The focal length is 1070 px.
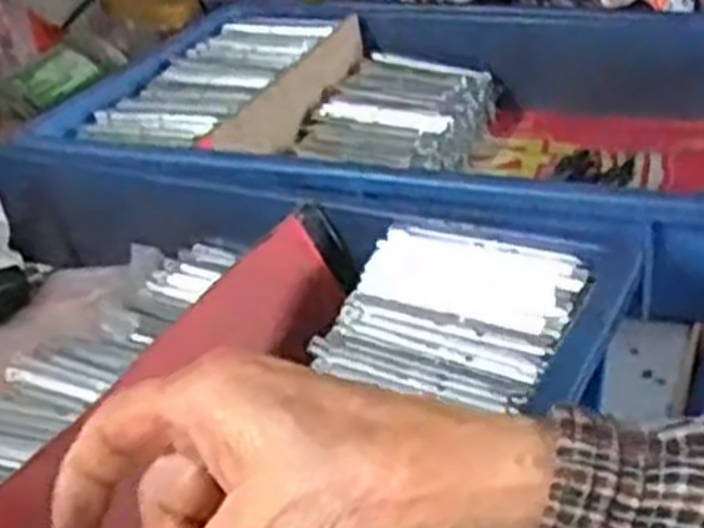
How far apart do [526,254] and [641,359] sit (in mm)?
88

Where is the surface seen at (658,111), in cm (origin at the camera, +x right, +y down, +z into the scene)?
(22.2, -11.1, 75.9)

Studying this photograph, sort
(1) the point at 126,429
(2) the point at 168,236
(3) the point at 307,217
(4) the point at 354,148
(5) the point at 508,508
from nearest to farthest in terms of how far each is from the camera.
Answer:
(5) the point at 508,508, (1) the point at 126,429, (3) the point at 307,217, (2) the point at 168,236, (4) the point at 354,148

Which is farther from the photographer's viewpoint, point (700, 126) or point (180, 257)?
point (700, 126)

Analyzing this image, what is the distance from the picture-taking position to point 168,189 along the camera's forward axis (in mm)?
560

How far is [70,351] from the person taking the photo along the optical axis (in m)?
0.479

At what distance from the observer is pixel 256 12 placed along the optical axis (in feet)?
2.729

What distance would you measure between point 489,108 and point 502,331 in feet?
1.207

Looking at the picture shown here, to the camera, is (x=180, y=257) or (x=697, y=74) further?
(x=697, y=74)

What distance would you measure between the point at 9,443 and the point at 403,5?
50.4cm

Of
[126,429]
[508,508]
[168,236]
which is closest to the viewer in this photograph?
[508,508]

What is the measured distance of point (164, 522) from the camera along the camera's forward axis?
12.47 inches

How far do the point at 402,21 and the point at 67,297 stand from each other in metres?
0.369

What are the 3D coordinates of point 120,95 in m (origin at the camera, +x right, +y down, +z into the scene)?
(-0.150, -0.110, 0.705)

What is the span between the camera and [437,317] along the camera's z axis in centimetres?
44.8

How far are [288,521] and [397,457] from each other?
0.033 metres

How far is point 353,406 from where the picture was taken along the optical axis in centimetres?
28.2

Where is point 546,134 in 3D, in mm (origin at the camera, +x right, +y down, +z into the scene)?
(142, -94, 771)

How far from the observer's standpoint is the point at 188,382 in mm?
299

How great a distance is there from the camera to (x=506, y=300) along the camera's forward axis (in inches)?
17.75

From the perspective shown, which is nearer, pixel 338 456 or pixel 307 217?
pixel 338 456

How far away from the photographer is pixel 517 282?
463 millimetres

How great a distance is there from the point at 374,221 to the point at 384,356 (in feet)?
0.302
